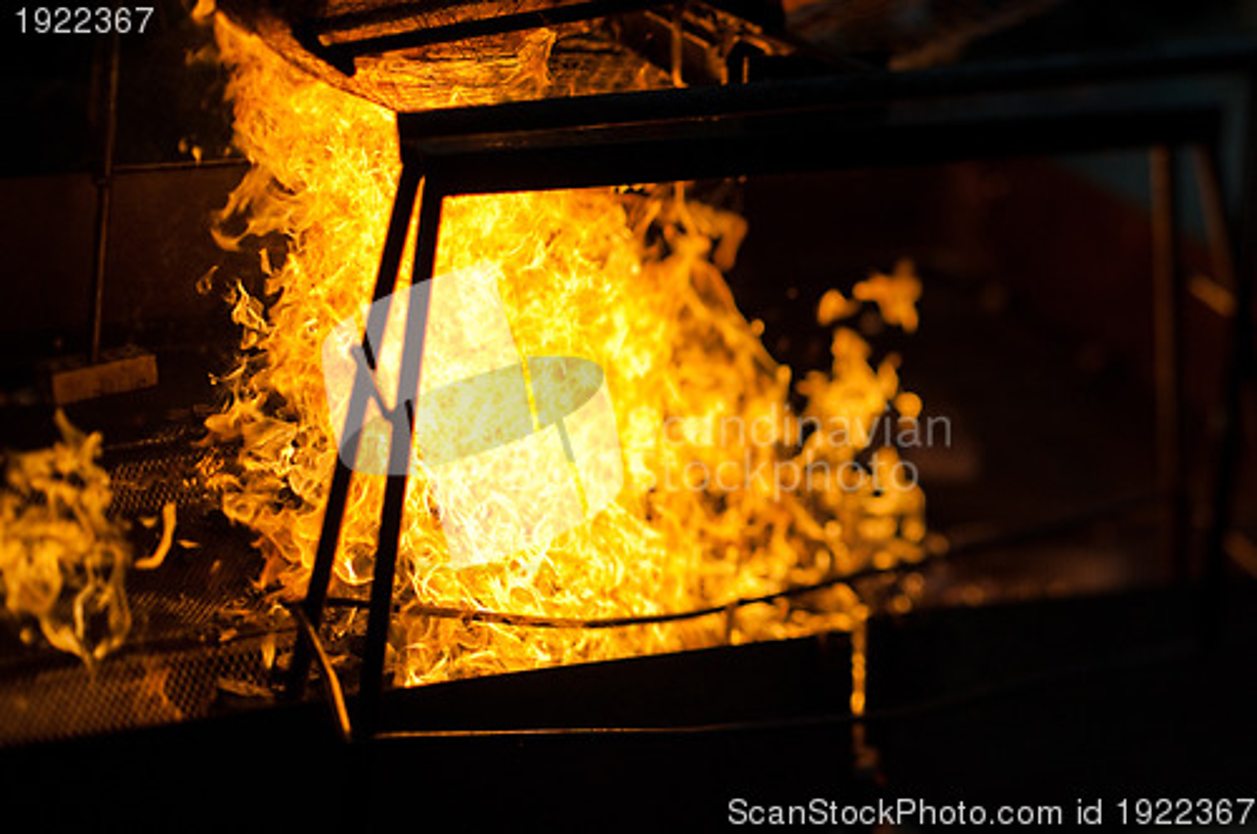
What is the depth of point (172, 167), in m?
2.209
